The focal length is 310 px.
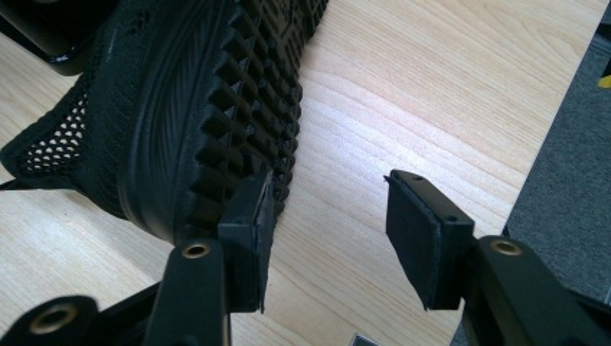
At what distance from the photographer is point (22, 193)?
174 mm

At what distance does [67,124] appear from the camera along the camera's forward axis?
14.1 centimetres

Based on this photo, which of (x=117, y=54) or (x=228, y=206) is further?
(x=117, y=54)

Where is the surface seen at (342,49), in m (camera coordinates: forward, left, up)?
(0.204, -0.024, 0.080)

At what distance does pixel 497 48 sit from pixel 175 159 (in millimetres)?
215

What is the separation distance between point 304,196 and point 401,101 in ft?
0.278

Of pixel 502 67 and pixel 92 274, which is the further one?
pixel 502 67

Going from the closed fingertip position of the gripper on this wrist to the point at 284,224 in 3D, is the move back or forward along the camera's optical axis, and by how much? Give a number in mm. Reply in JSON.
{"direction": "forward", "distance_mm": 59}

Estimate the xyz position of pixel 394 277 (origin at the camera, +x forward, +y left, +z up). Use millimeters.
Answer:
(164, -47, -55)

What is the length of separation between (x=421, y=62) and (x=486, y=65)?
0.139 ft

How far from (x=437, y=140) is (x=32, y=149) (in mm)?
207

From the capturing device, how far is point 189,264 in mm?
63

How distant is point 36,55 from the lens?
19.0 centimetres

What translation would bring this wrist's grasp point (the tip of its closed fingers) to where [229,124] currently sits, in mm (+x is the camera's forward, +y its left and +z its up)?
(-8, 34, 23)

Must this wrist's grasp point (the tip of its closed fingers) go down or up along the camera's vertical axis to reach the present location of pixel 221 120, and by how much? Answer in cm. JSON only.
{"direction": "up", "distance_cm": 2.3}

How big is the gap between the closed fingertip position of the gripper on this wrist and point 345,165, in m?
0.071

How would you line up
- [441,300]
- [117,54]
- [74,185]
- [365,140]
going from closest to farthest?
[441,300] < [117,54] < [74,185] < [365,140]

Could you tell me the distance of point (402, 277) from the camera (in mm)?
164

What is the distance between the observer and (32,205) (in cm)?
17.2

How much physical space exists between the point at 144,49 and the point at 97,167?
0.050 metres

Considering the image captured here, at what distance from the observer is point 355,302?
0.525 ft

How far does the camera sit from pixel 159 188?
10.1 centimetres

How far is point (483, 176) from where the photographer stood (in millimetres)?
180

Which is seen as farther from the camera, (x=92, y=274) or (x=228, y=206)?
(x=92, y=274)

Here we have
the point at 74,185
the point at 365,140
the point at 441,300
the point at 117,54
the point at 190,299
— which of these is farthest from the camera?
the point at 365,140

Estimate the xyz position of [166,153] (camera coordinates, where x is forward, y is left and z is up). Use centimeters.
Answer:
(9.8, 4.4, 0.6)

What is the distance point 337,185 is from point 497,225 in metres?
0.091
